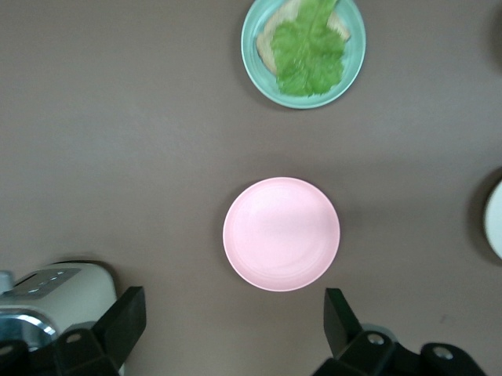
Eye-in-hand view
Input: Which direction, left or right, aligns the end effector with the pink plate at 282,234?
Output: right
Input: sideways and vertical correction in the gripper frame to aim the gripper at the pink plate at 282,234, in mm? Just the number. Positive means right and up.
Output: 61, -46
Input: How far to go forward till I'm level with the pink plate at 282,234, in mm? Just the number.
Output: 369
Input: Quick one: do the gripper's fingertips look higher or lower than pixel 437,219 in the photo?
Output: lower
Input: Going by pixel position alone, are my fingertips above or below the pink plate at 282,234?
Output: below
